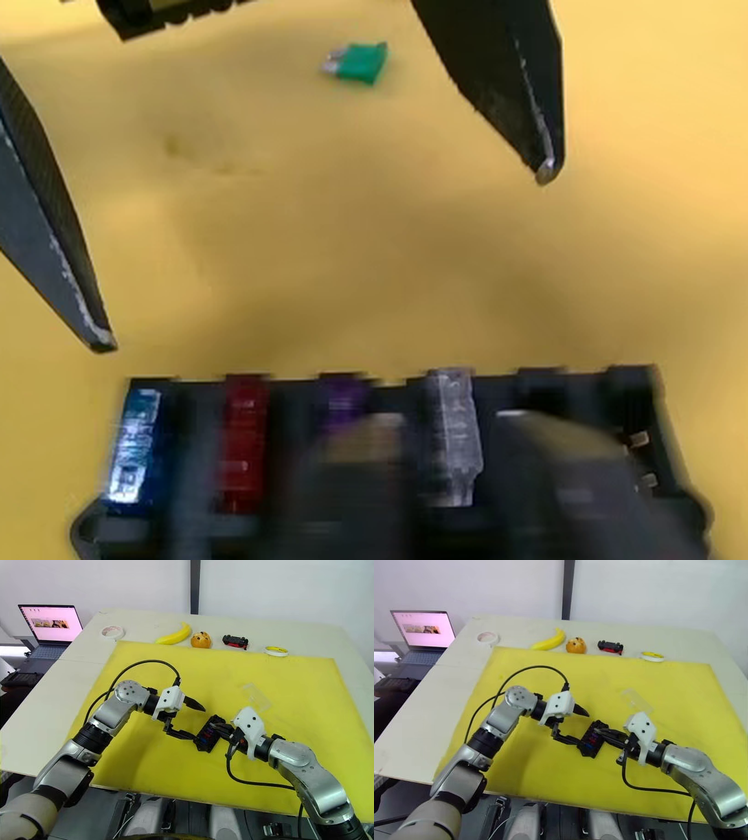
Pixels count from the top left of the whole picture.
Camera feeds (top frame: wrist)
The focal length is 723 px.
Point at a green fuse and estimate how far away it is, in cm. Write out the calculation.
Location: (355, 59)
Edges: (324, 64), (384, 64)
Size in pixels = 384 - 324 = 60 px
Actual size ~ 1.7 cm
Depth = focal length * actual size / size in pixels = 723 * 1.7 / 60 = 20.5 cm
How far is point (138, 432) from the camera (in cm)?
11.3
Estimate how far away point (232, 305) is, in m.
0.153
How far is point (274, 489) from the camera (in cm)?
10.8
